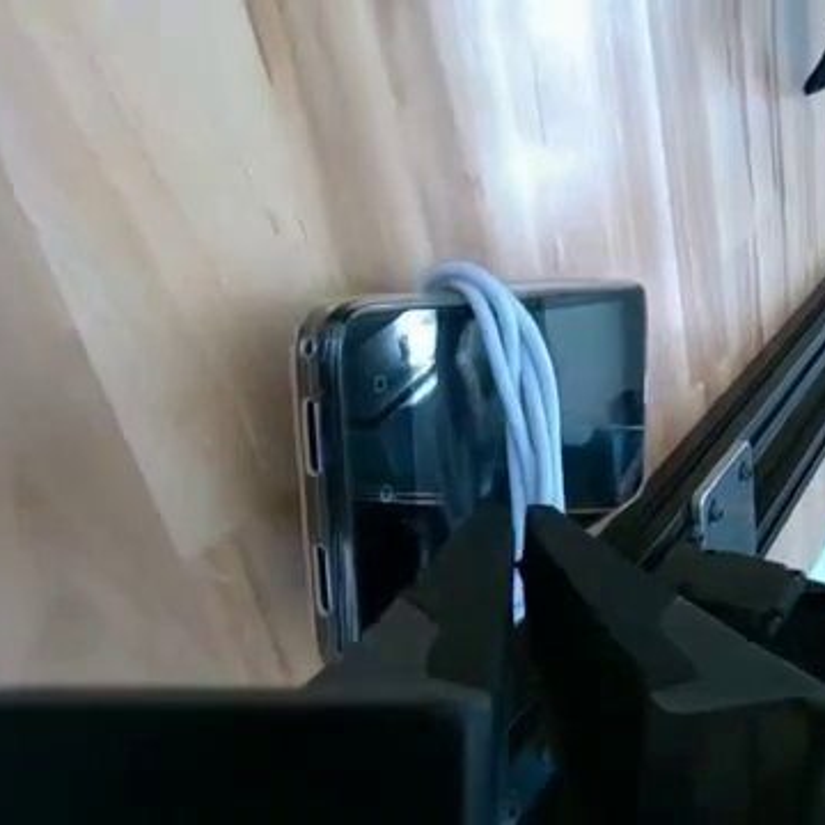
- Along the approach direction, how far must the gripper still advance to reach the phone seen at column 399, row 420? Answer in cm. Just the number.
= 3.4
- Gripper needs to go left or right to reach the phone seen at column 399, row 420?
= left
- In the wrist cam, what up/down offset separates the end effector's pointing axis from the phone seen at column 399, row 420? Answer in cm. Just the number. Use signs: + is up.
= 0.6
